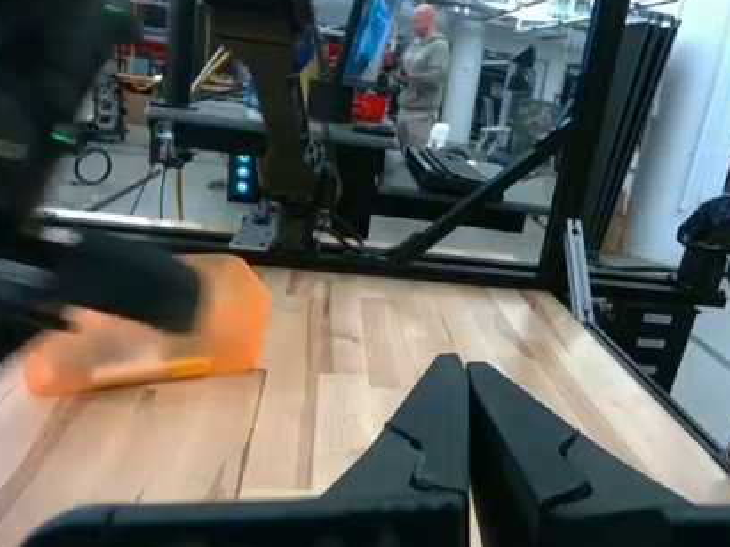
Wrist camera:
What is the depth value of the spot at [547, 368]? Answer in inches.

Around 21 inches

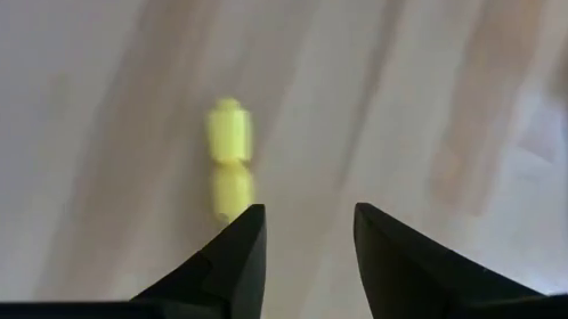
What is the depth value of the spot at [439, 267]? Answer in inches.

Around 3 inches

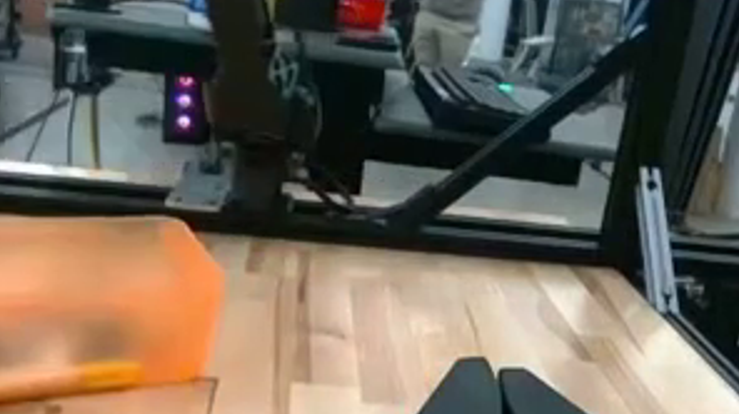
What is the depth value of the spot at [220, 128]? Answer in inches.

Around 29 inches

